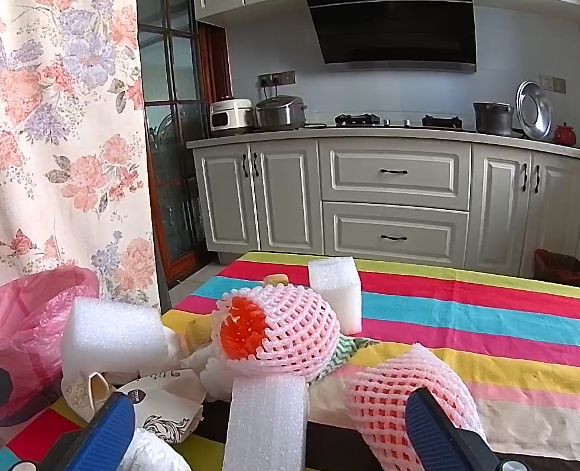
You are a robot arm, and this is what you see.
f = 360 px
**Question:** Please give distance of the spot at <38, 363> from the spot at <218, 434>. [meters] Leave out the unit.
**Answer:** 0.202

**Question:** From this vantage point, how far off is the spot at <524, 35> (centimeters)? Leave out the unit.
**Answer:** 160.1

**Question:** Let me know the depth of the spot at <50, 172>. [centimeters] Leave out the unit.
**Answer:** 55.7

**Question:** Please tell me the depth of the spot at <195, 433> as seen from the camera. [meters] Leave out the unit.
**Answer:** 0.261

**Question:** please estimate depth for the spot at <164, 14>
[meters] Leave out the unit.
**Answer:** 2.013

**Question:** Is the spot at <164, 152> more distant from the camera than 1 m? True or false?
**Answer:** True.

